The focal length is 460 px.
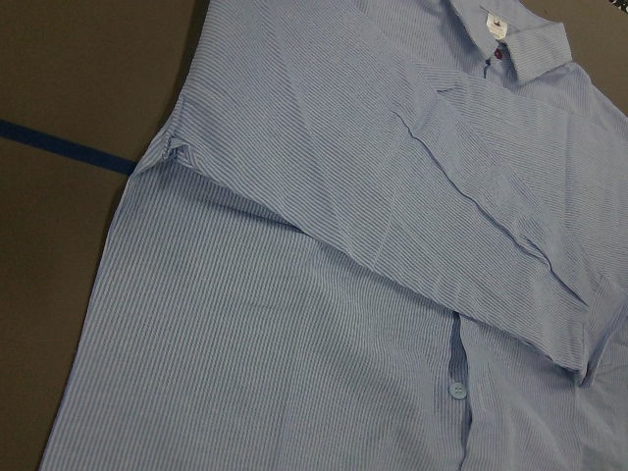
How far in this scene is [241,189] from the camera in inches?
11.41

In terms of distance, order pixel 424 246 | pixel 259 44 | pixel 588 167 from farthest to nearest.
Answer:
pixel 588 167, pixel 424 246, pixel 259 44

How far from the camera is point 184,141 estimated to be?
0.280 m

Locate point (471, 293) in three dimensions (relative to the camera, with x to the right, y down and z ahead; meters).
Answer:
(0.127, 0.045, 0.369)

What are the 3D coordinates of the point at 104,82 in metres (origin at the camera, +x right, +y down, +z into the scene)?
(-0.131, -0.097, 0.285)

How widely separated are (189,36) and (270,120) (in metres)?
0.080

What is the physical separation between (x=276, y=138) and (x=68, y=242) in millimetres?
148

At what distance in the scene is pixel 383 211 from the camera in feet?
1.145

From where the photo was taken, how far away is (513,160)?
42.8 centimetres

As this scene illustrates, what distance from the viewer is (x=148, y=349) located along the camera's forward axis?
10.40 inches

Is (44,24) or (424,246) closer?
(44,24)

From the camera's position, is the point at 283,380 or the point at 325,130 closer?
the point at 283,380

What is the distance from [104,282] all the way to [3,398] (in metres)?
0.076

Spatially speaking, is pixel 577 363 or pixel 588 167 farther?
pixel 588 167

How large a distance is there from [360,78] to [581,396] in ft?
1.118

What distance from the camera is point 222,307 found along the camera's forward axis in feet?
0.940

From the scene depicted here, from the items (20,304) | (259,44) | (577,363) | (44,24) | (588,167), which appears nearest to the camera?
(20,304)

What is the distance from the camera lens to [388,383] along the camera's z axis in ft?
1.038

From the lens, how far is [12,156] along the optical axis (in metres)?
0.256

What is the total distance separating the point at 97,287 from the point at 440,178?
0.271 m

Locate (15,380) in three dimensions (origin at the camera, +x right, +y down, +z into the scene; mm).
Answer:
(-157, 75, 239)

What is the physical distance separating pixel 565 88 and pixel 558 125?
0.052 m

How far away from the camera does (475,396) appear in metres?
0.345
